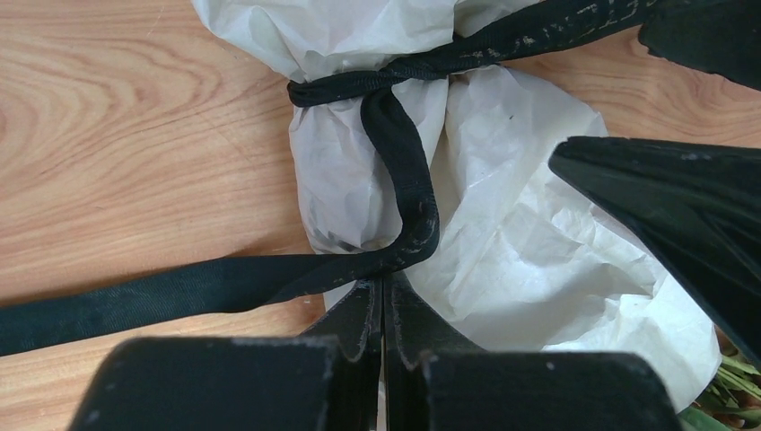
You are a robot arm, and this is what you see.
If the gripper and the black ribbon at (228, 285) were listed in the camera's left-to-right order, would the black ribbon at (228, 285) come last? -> No.
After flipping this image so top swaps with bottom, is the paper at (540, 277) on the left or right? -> Right.
